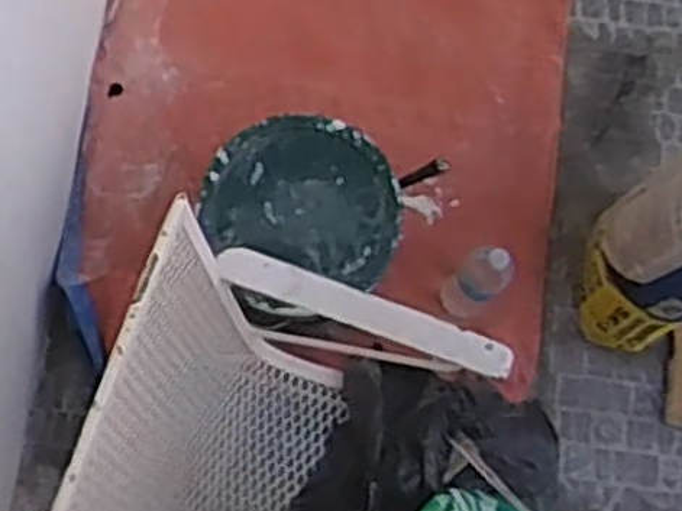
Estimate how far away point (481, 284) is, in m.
1.672
